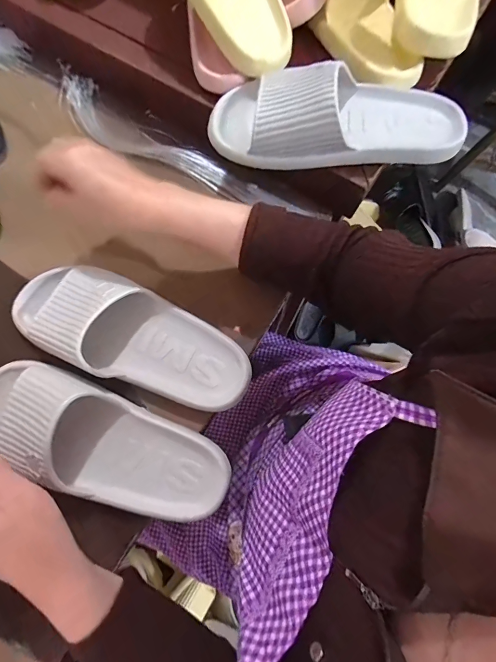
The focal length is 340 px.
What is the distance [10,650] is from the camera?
0.330m

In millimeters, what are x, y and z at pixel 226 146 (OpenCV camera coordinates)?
(-24, -202, 376)

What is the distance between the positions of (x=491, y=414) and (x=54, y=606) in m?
0.318

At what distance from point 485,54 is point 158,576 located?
79.22 inches

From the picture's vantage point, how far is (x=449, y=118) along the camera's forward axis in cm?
37.9

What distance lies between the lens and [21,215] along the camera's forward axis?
1.626ft

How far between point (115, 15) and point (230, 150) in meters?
0.268

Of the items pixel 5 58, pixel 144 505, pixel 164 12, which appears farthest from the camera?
pixel 5 58

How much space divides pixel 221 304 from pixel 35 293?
0.217 metres

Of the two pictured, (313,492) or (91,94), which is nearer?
(313,492)

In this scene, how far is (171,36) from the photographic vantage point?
0.434m

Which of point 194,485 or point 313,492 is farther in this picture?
point 194,485

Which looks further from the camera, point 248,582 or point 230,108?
point 230,108

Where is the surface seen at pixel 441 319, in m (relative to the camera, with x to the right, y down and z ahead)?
(0.121, -0.007, 0.215)

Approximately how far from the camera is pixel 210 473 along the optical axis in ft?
1.145

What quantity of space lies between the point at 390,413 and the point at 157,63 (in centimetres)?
47.7

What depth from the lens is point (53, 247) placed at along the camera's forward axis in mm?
528

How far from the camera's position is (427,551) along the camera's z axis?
0.147 metres

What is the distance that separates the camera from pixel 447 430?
0.563ft

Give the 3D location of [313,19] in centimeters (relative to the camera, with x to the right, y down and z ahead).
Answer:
(8.0, -38.0, 42.1)

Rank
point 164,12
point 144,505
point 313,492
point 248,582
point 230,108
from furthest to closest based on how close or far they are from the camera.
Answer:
point 164,12 > point 230,108 > point 144,505 > point 248,582 > point 313,492

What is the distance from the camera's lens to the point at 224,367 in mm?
376

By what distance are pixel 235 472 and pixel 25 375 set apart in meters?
0.319
